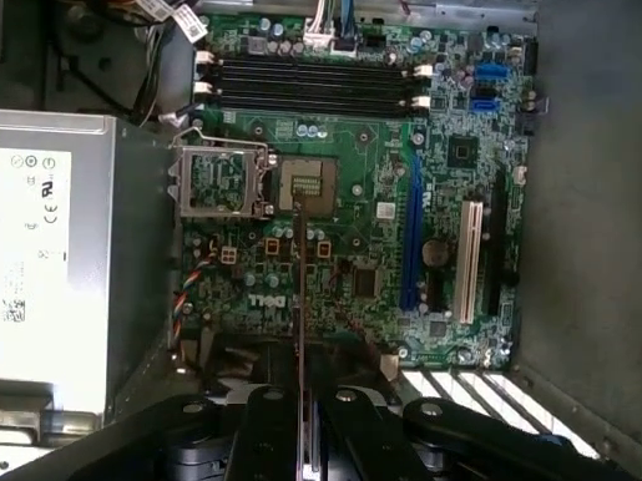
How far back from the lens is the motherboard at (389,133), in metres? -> about 0.350 metres
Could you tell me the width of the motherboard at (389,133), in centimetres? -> about 24.8 centimetres
